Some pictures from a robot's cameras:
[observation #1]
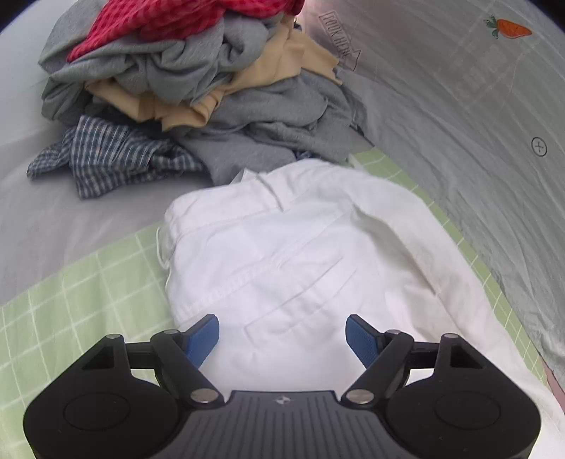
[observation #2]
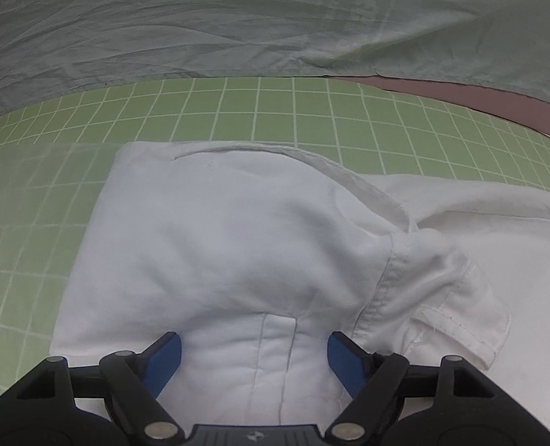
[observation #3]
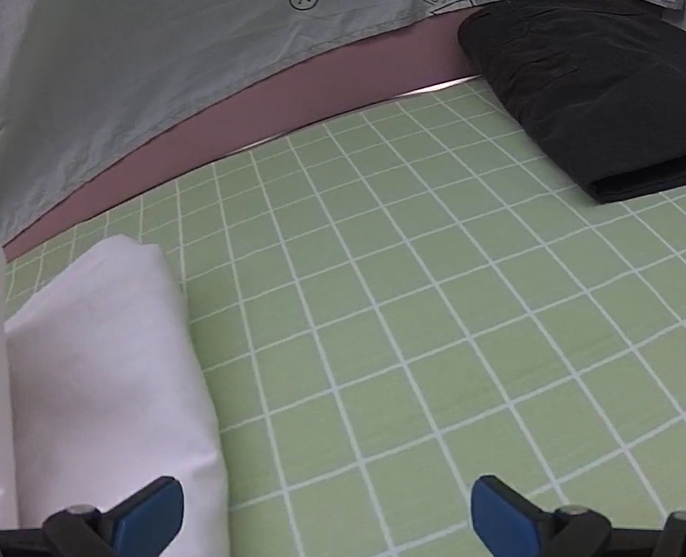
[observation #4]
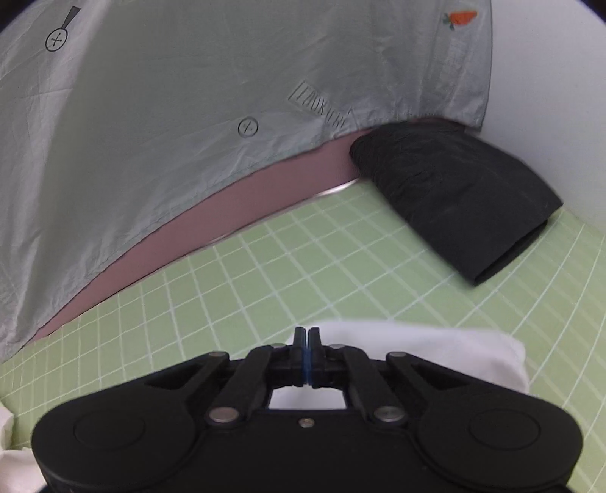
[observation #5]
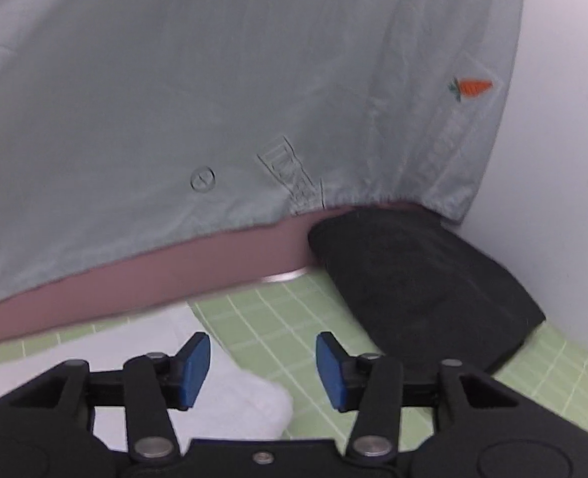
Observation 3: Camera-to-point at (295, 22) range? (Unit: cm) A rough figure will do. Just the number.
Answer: 46
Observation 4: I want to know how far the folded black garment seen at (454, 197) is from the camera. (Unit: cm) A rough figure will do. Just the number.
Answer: 30
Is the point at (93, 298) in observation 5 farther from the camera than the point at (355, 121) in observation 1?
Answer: no
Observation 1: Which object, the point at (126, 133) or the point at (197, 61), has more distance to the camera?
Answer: point at (126, 133)
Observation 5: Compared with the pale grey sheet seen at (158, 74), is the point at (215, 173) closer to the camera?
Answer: no
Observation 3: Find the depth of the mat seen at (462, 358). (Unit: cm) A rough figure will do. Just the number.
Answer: 26
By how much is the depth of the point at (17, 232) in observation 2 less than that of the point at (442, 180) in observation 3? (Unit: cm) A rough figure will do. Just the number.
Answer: 17
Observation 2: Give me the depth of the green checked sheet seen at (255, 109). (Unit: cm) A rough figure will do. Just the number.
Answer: 30
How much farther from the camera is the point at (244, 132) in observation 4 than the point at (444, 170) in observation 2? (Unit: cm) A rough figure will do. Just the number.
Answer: 7
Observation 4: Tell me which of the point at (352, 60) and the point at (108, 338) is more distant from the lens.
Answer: point at (352, 60)
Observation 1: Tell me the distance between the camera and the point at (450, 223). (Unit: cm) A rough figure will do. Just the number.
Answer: 35
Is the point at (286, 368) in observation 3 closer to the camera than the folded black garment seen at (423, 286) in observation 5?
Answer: yes
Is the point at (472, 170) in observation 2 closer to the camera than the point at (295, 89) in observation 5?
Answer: yes
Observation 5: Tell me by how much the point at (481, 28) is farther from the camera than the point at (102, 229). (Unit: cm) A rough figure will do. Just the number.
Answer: 10
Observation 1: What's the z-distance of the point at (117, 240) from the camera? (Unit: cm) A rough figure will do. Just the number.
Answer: 23
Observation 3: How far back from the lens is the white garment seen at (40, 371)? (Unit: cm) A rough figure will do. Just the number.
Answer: 27
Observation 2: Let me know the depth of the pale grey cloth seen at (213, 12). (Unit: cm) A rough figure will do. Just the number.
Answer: 30
